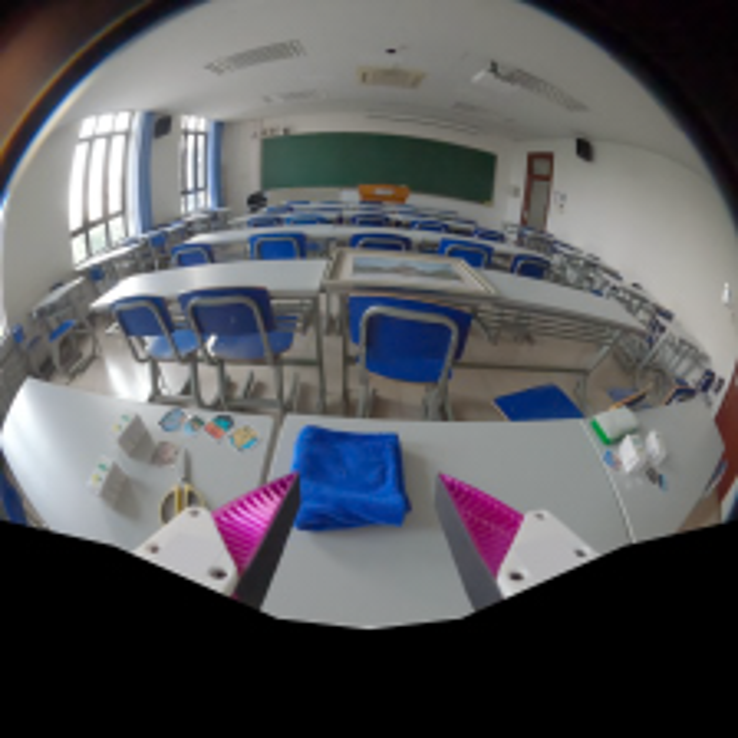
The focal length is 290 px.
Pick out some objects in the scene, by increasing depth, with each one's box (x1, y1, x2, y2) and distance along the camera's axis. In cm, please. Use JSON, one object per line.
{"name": "yellow scissors", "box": [161, 448, 208, 524], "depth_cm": 31.7}
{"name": "blue folded towel", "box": [293, 425, 412, 530], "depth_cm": 35.0}
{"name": "colorful card", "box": [227, 425, 257, 451], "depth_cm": 43.3}
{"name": "colorful card", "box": [158, 409, 188, 432], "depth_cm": 44.2}
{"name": "blue chair", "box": [349, 297, 471, 422], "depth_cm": 92.3}
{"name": "blue chair", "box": [112, 297, 204, 405], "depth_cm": 92.7}
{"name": "blue chair", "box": [178, 287, 297, 412], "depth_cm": 97.3}
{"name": "blue chair", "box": [494, 385, 586, 422], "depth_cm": 102.8}
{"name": "blue chair", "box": [171, 244, 214, 267], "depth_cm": 156.3}
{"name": "blue chair", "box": [349, 234, 412, 250], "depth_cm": 164.9}
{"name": "blue chair", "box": [247, 231, 306, 260], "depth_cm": 171.9}
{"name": "blue chair", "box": [511, 254, 550, 280], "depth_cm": 176.5}
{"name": "blue chair", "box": [438, 237, 494, 270], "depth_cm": 176.8}
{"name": "blue chair", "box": [409, 217, 448, 234], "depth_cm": 239.1}
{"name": "brown door", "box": [521, 152, 554, 231], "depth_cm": 505.0}
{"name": "green chalkboard", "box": [264, 132, 497, 204], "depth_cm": 506.1}

